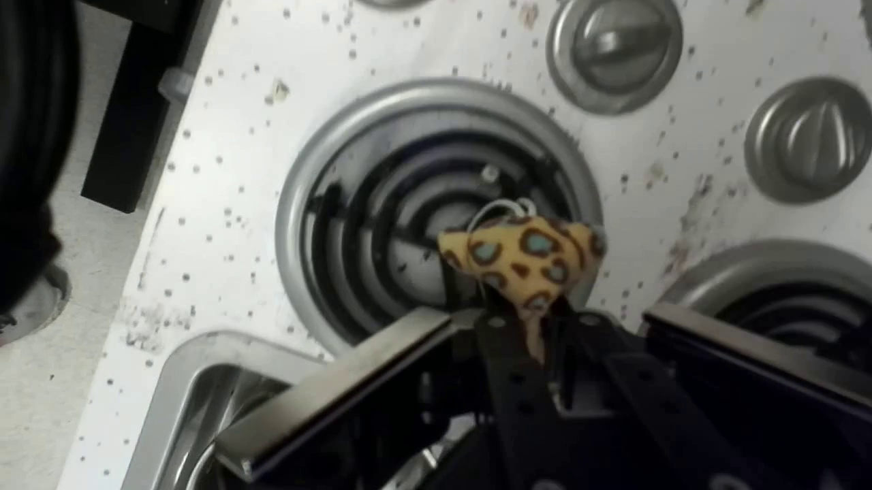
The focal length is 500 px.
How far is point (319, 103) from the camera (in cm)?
19.7
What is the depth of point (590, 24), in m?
0.190
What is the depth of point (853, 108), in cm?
20.7
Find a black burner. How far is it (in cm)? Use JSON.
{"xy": [385, 201], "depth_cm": 20.4}
